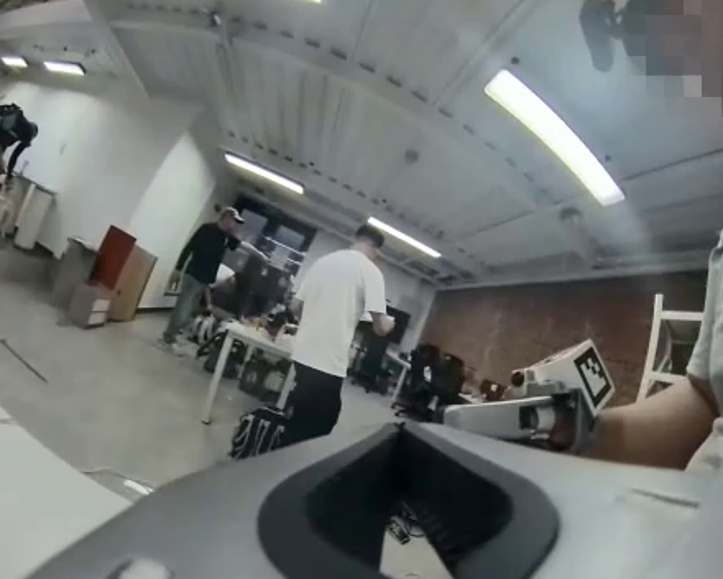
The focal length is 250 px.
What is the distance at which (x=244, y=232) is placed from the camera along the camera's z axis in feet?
15.599

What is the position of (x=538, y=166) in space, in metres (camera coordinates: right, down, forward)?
(1.477, -1.085, 1.707)

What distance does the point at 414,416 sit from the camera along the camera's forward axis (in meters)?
3.517

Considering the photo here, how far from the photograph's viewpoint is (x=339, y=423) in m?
2.491

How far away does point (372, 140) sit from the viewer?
2.405 meters

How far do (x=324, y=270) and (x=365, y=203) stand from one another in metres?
2.640

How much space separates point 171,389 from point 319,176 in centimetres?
316.6

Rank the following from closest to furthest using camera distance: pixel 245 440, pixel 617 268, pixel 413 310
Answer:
1. pixel 245 440
2. pixel 617 268
3. pixel 413 310

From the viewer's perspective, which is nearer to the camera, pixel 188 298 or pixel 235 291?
pixel 188 298

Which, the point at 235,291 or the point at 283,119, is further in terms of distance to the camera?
the point at 235,291

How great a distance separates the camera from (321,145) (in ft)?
9.187

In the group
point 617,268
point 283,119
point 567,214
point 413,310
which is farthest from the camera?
point 413,310

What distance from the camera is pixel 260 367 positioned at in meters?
2.408

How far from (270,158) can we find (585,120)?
12.069ft

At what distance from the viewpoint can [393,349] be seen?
499.2 centimetres

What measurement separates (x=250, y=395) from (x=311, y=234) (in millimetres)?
3404

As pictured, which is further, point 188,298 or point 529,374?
point 188,298

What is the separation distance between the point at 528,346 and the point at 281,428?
292.5 centimetres

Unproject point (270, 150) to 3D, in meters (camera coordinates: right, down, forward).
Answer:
(-1.333, -1.990, 3.288)

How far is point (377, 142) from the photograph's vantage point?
2.399 meters

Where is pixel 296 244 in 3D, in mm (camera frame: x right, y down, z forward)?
(-1294, -901, 4897)

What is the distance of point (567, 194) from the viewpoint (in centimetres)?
177.3

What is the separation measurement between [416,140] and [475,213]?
3.944 ft
